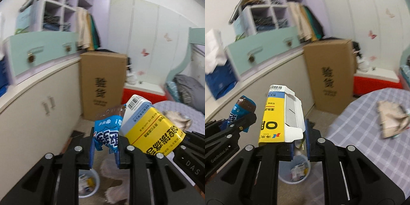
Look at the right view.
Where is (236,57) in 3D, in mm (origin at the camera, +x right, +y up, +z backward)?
(-475, 298, -469)

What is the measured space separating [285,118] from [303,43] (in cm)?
115.3

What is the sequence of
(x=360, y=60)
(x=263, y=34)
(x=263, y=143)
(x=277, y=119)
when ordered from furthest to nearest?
(x=360, y=60), (x=263, y=34), (x=277, y=119), (x=263, y=143)

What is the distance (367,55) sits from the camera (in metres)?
1.112

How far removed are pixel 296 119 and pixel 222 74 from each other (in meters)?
0.680

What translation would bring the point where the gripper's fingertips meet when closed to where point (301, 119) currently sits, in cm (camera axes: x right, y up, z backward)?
(0.2, 0.8, 0.9)

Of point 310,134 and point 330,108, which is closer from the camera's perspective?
point 310,134

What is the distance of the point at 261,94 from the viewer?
2.029 ft

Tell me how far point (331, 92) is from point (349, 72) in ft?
1.010

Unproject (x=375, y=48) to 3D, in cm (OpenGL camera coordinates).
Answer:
(100.9, 74.1, -97.9)

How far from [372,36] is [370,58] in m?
0.349

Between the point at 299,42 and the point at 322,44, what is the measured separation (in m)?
0.343

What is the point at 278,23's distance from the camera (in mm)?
706

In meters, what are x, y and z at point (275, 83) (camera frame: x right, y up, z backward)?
(-0.242, 0.144, -0.708)

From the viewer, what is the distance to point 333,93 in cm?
102.5

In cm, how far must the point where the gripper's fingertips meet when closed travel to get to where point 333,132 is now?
14.4

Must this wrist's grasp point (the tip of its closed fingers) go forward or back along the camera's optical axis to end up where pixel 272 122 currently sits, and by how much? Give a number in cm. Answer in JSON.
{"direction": "back", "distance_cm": 3.8}

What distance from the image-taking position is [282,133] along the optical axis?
0.282 ft

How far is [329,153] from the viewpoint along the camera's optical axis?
0.066m

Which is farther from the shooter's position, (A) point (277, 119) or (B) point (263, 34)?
(B) point (263, 34)

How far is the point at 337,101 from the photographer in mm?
1067

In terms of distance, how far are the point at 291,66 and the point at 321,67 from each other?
0.951 ft

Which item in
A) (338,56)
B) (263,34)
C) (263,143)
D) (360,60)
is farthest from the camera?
(360,60)

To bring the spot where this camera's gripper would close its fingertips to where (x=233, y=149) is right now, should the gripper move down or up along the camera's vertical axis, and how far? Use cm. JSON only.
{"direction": "down", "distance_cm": 1.7}

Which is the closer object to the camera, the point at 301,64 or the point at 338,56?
the point at 338,56

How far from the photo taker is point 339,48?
68.0cm

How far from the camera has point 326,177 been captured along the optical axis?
0.155 ft
